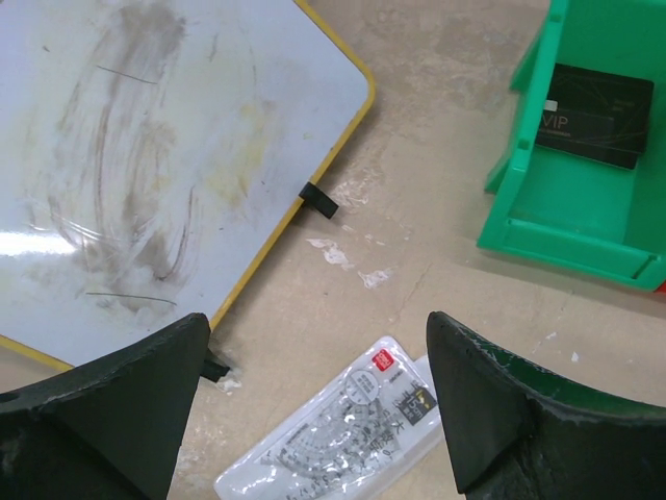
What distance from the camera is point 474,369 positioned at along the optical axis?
0.099m

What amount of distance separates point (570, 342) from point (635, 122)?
0.578 ft

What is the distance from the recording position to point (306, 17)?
0.945ft

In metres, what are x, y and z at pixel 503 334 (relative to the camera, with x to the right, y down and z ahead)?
(0.123, 0.061, 0.302)

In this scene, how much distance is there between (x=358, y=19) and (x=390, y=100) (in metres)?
0.086

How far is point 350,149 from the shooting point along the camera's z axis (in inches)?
13.34

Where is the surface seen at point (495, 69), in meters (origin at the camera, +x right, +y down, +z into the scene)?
(0.133, -0.156, 0.340)

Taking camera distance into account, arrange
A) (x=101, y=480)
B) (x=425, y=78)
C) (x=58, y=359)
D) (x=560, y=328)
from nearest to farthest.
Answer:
(x=101, y=480), (x=58, y=359), (x=560, y=328), (x=425, y=78)

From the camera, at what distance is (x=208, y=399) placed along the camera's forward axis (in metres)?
0.314

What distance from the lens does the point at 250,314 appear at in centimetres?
32.2

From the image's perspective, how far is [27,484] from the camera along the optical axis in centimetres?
6.1

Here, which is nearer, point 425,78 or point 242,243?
point 242,243

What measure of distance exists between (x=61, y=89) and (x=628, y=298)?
405mm

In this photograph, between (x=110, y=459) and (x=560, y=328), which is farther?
(x=560, y=328)

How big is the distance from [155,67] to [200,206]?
92mm

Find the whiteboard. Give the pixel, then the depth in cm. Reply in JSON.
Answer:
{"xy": [125, 156], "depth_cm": 25.6}

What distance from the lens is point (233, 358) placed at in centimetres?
31.7

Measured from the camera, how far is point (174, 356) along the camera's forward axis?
0.115 meters
